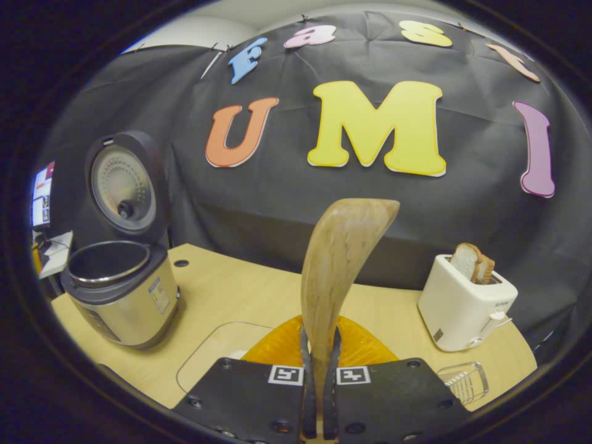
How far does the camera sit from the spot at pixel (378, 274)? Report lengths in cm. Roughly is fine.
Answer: 49 cm
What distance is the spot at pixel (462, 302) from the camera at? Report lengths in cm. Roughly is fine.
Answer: 21 cm
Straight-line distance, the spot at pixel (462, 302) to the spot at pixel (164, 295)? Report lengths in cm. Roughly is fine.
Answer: 47 cm
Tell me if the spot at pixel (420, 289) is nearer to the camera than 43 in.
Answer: yep
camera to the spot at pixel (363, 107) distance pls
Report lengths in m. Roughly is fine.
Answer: 0.43 m
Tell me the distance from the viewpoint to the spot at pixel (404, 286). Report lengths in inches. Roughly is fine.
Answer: 18 in
